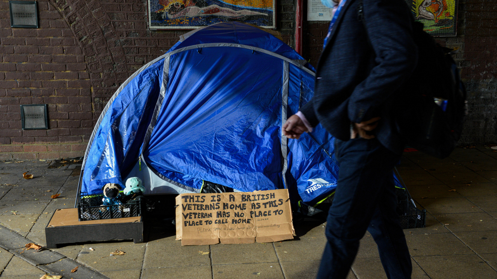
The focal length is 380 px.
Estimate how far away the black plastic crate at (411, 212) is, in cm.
303.1
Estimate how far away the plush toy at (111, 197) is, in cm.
293.0
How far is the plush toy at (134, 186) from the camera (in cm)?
302.9
